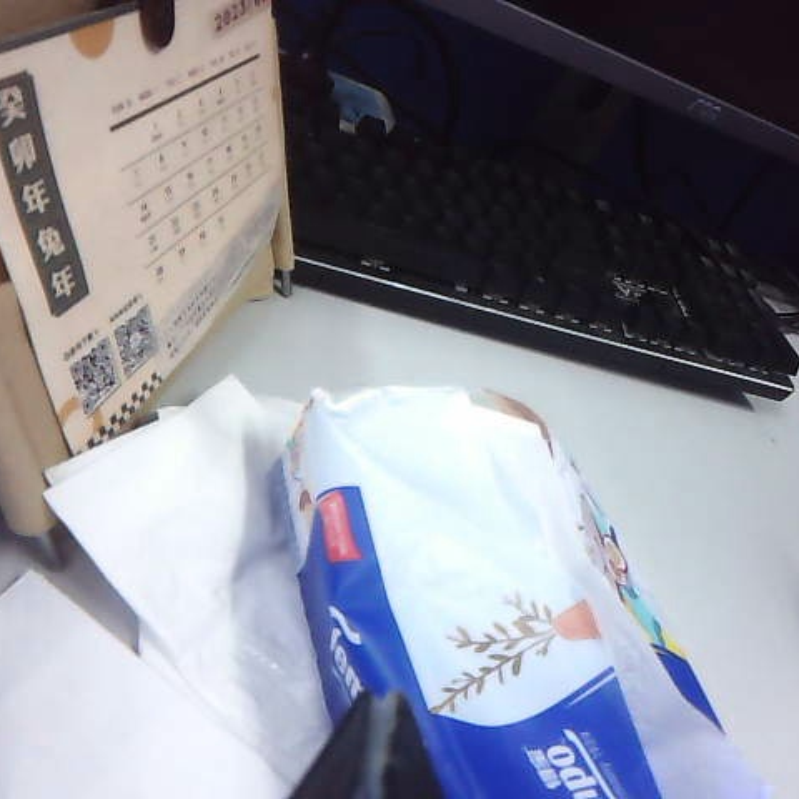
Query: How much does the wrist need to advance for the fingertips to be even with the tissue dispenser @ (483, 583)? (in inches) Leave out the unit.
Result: 3.9
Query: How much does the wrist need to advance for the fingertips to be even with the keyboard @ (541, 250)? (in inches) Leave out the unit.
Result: 14.8
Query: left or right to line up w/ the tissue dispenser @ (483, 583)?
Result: right
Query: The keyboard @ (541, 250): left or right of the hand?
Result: right
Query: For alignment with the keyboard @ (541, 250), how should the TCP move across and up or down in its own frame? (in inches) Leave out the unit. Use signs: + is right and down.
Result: [2.3, 2.4]
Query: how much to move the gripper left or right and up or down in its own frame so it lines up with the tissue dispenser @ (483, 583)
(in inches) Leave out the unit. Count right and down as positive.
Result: [0.6, 2.8]
